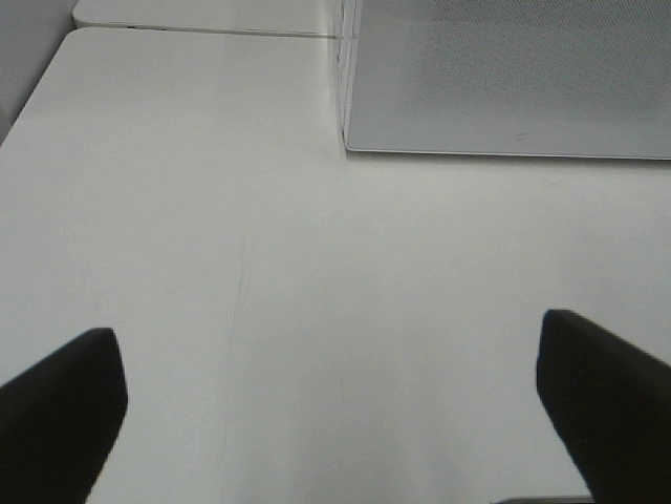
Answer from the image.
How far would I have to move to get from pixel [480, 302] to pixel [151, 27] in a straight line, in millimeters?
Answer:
My estimate is 538 mm.
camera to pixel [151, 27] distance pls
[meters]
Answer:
Depth: 0.673 m.
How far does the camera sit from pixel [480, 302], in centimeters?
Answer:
Roughly 42.9 cm.
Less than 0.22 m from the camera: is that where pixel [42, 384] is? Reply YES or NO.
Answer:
YES
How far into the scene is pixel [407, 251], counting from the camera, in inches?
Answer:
18.1 in from the camera.
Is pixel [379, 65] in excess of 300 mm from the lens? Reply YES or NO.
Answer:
YES
